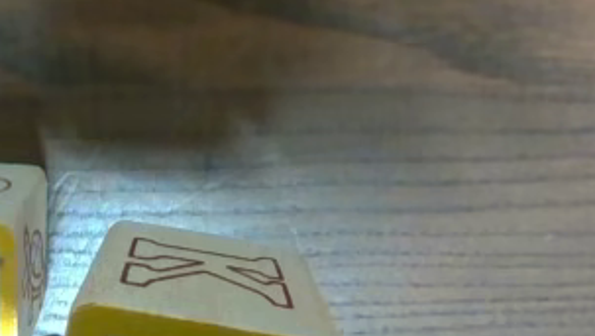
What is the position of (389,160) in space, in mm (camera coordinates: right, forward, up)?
(18, 137, 2)

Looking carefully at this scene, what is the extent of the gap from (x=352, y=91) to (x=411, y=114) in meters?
0.013

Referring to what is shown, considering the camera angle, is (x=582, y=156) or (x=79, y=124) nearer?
(x=79, y=124)

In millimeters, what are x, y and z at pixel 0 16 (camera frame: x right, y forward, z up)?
(-55, 111, 28)

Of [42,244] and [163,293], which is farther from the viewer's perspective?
[42,244]

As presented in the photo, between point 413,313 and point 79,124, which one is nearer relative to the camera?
point 79,124

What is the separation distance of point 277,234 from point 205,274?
55 mm

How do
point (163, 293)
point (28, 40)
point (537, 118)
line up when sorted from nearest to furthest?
point (163, 293) → point (28, 40) → point (537, 118)

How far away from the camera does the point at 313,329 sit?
7.5cm

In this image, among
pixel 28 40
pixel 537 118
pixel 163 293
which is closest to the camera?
pixel 163 293

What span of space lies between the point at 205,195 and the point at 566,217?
0.255 ft

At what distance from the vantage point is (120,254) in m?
0.081

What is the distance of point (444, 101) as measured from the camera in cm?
13.5

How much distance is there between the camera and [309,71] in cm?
12.7

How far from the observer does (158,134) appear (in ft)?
0.407

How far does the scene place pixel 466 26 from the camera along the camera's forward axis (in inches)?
5.18

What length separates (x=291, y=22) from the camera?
0.124m

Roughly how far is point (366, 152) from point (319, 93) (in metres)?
0.016

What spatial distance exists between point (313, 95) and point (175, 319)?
69 millimetres

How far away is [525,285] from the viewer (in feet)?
0.500

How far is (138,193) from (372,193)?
0.159 ft

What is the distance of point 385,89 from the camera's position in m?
0.132

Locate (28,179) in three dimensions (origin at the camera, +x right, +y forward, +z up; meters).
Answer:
(-0.050, 0.113, -0.002)
